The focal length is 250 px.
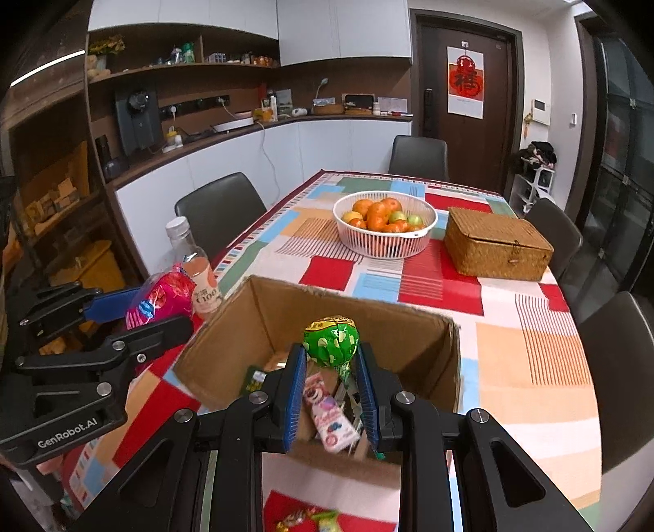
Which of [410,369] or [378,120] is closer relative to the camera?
[410,369]

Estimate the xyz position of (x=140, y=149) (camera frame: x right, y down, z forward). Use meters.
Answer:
(-0.989, -0.690, 0.893)

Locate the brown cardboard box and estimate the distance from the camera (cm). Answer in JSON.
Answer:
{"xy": [413, 352], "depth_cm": 25.8}

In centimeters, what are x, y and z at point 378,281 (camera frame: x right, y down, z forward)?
(9.3, -0.1, 48.8)

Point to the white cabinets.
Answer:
[343,29]

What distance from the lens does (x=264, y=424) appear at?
2.59 inches

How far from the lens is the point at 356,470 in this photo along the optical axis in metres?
0.152

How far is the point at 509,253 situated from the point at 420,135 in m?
1.918

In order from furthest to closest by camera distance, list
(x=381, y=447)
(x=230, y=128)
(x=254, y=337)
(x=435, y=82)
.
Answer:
(x=435, y=82) → (x=230, y=128) → (x=254, y=337) → (x=381, y=447)

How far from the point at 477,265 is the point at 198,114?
70.02 inches

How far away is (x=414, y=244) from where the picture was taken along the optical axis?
0.520 meters

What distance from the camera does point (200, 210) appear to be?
778mm

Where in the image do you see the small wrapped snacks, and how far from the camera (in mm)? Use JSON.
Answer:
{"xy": [330, 414], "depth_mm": 258}

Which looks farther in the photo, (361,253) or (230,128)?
(230,128)

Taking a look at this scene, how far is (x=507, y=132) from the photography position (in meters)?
1.531

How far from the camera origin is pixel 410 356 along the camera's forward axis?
264mm

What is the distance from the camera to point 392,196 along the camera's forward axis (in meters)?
0.679

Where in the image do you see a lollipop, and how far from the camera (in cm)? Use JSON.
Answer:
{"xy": [330, 341], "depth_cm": 10.6}

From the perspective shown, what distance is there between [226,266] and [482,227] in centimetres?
57.8

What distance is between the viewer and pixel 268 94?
1.788m

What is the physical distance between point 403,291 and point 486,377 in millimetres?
223
